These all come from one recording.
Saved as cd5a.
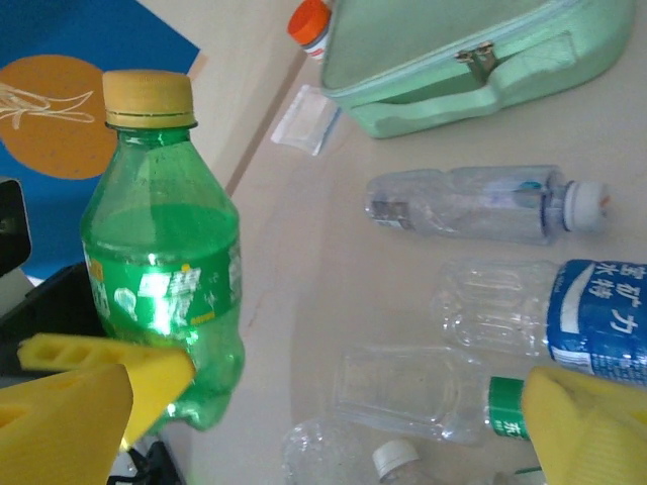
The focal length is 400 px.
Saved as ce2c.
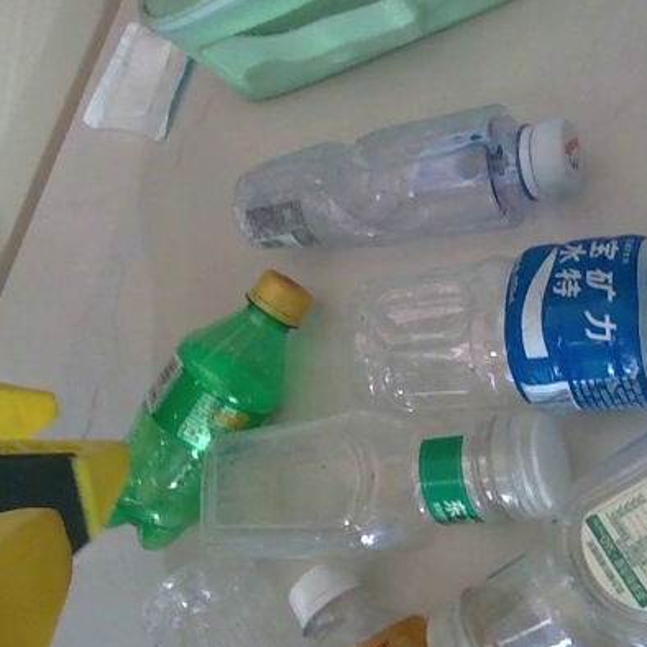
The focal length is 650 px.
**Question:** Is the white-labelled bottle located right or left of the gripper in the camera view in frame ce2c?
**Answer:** right

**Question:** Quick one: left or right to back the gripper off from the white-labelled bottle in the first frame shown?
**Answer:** left

